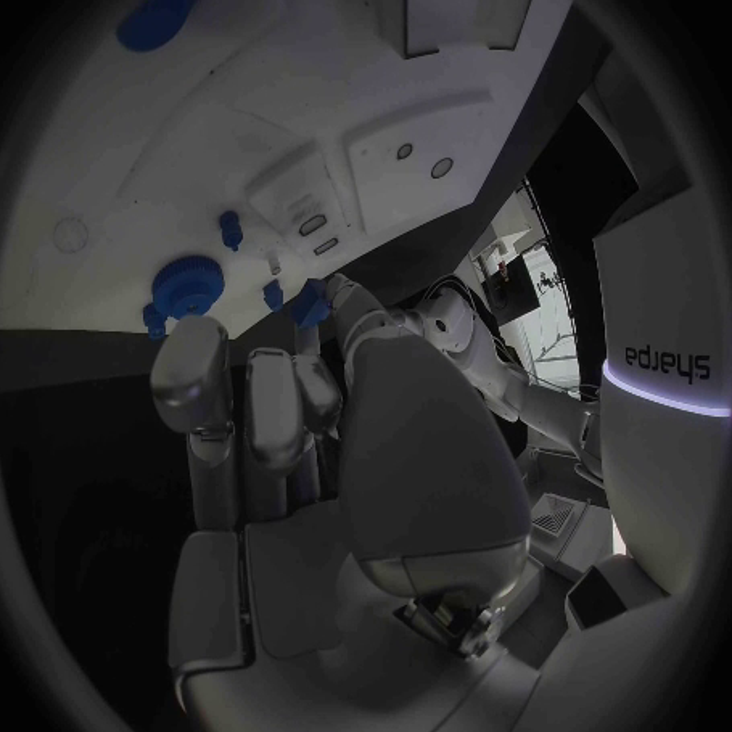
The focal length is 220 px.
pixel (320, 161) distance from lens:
10.8 centimetres
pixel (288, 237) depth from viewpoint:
15.9 centimetres
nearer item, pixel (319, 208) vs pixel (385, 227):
pixel (319, 208)
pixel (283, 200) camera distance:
12.2 centimetres
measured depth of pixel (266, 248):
16.7 centimetres
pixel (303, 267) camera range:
23.1 centimetres
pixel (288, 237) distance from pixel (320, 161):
6.4 centimetres
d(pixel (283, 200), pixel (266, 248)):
5.6 centimetres
